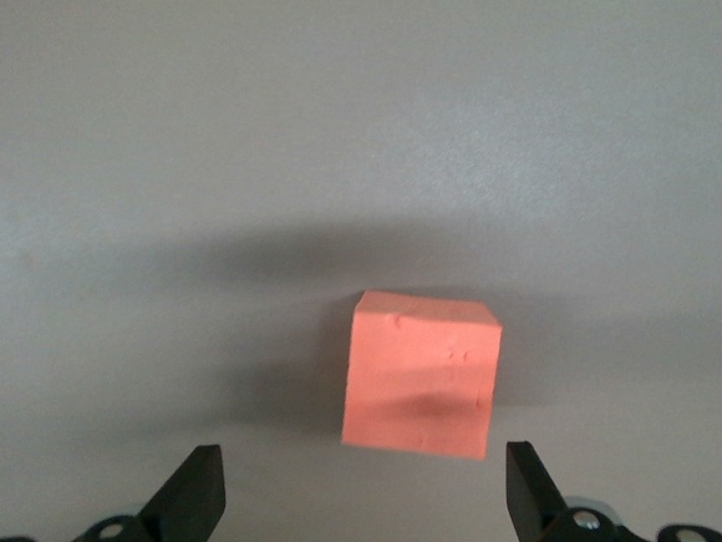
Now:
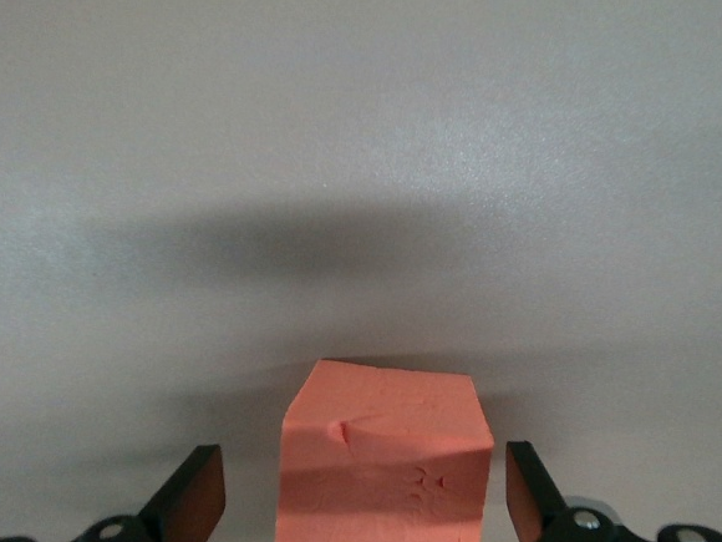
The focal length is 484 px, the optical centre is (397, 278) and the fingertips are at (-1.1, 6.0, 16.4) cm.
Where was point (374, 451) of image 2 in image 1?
[418, 332]
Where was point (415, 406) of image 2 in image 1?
[444, 312]
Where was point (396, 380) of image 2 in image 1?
[426, 303]
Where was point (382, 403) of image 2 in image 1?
[419, 311]
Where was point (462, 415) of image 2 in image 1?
[478, 320]
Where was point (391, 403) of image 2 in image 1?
[426, 311]
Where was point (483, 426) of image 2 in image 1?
[496, 321]
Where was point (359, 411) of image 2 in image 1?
[405, 312]
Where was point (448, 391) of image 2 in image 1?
[468, 307]
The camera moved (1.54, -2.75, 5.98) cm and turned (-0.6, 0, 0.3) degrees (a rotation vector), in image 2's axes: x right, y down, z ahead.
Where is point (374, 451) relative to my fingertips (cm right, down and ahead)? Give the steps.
Same point in image 1: (418, 332)
Lens distortion: small
Without the rotation = (418, 332) rotated by (0.6, 0, -0.3) degrees = (418, 327)
Shift in y = 327 - 451 = -124 px
Pixels from centre = 327 - 278 = 49 px
Depth = (focal length · move down - pixels from centre · move ahead) / shift = (484 · (-2.75) - 49 · 5.98) / (-124) = (-1331 - 293.02) / (-124) = -1624.02 / (-124) = 13.1 cm
Right of the camera = (x - centre x) · depth / focal length = (374 - 397) · 13.1 / 484 = -0.6 cm
Down from the camera = (y - centre y) · depth / focal length = (451 - 278) · 13.1 / 484 = 4.7 cm
Offset = (right, down, depth) - fingertips = (-0.6, 4.7, 13.1) - (-1.1, 6.0, 16.4) = (0.5, -1.3, -3.3) cm
Between the fingers? maybe
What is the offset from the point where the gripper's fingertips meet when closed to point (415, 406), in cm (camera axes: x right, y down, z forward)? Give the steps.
Same point in image 1: (444, 312)
Lens distortion: small
Without the rotation = (444, 312) rotated by (0.6, 0, -0.3) degrees = (444, 307)
Shift in y = 307 - 406 = -99 px
Pixels from centre = 307 - 278 = 29 px
Depth = (focal length · move down - pixels from centre · move ahead) / shift = (484 · (-2.75) - 29 · 5.98) / (-99) = (-1331 - 173.42) / (-99) = -1504.42 / (-99) = 15.2 cm
Right of the camera = (x - centre x) · depth / focal length = (415 - 397) · 15.2 / 484 = 0.6 cm
Down from the camera = (y - centre y) · depth / focal length = (406 - 278) · 15.2 / 484 = 4.0 cm
Offset = (right, down, depth) - fingertips = (0.6, 4.0, 15.2) - (-1.1, 6.0, 16.4) = (1.7, -2.0, -1.2) cm
Between the fingers? no
